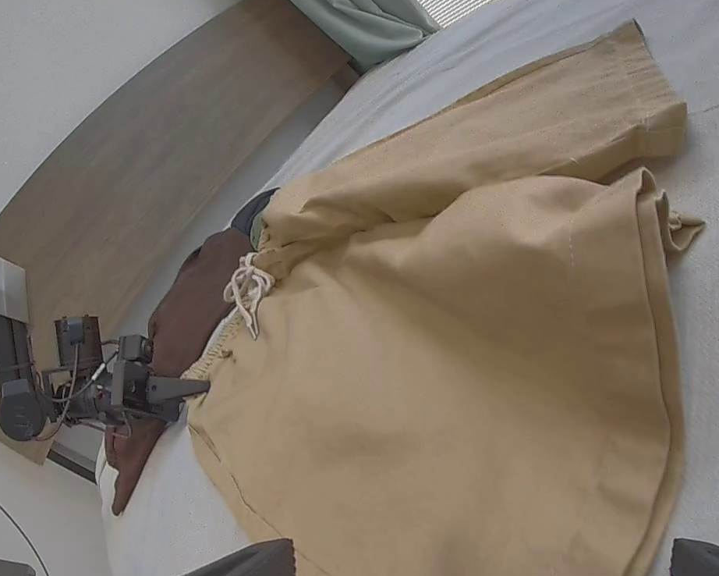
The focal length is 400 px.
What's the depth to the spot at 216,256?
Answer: 25.4 in
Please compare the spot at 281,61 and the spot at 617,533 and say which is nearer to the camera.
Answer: the spot at 617,533
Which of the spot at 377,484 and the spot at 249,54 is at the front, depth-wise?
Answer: the spot at 377,484
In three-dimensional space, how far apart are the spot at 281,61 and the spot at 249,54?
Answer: 4.1 in
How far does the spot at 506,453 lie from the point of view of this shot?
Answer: 5.0 in
